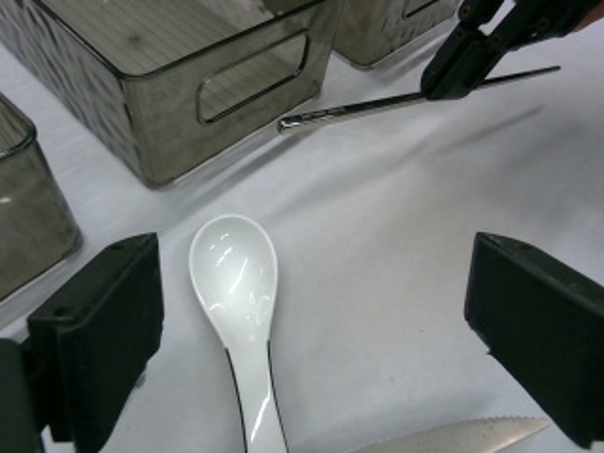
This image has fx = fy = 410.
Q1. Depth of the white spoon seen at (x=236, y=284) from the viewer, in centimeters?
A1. 20.5cm.

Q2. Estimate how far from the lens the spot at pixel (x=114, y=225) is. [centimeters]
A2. 21.3cm.

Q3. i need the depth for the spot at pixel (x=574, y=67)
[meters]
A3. 0.377m.

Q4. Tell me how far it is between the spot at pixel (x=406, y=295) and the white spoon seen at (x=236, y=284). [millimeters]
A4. 89mm.

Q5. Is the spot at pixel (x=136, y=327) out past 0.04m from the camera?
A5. Yes.

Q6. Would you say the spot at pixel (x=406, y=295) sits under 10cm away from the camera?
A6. No.

